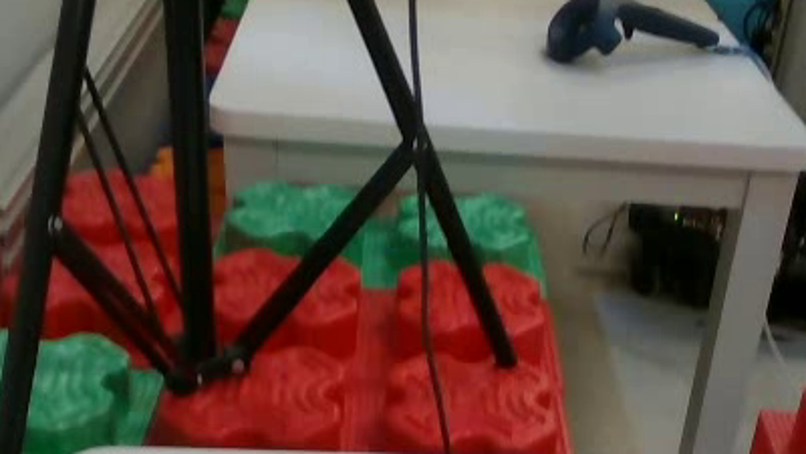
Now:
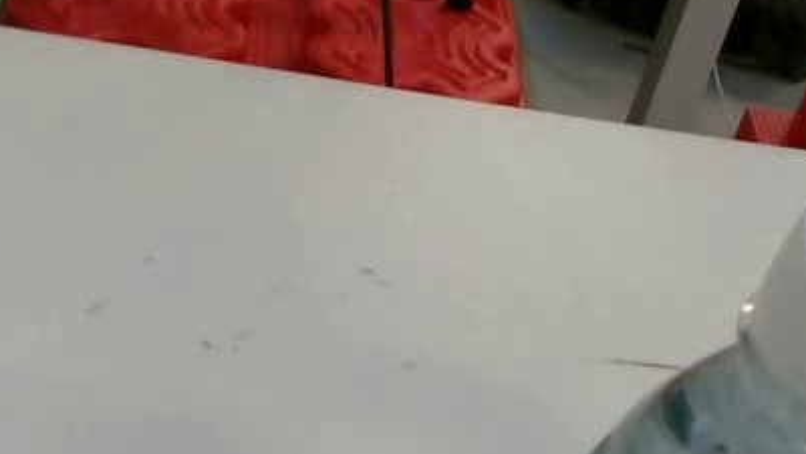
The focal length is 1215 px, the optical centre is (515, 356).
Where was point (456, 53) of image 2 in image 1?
[504, 405]
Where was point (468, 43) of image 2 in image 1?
[514, 394]
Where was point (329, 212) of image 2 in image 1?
out of view
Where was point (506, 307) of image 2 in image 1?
out of view
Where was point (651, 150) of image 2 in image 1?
out of view
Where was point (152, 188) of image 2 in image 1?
out of view
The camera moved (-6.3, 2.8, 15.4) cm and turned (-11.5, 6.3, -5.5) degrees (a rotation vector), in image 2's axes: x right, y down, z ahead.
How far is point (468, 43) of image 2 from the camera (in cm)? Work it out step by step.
In image 1: (514, 394)
Lens distortion: small
With the camera's turn undone = (514, 394) rotated by (11.5, -6.3, 5.5) degrees = (387, 141)
Parallax in y = 141 - 43 = 98 px
Pixels from centre = 141 - 356 = -215 px
Depth = (focal length * move down - pixels from centre * move ahead) / parallax = (1215 * 2.8 - (-215) * 15.4) / 98 = (3402 - (-3311)) / 98 = 6713 / 98 = 68.5 cm
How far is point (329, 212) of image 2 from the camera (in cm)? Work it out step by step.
In image 1: out of view, so can't triangulate
Depth by eye: about 46.1 cm
